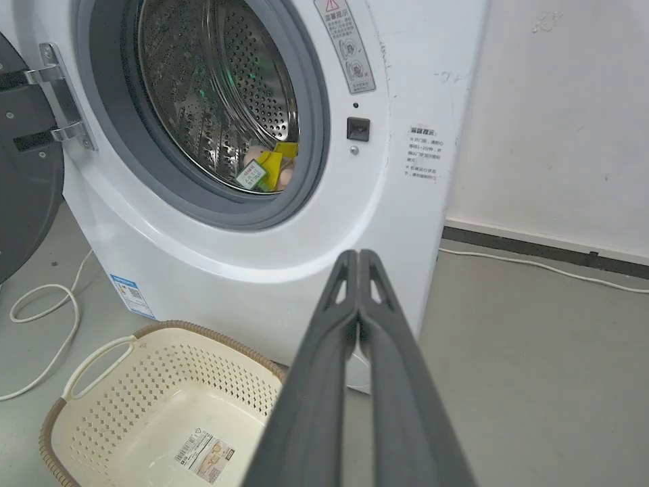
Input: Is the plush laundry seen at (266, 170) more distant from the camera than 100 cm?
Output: No.
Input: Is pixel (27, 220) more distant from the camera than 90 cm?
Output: No.
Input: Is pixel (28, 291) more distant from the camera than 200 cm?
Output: No.
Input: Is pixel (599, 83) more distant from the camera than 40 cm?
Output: Yes.
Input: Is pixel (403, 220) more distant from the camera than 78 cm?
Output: No.
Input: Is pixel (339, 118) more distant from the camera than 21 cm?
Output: Yes.
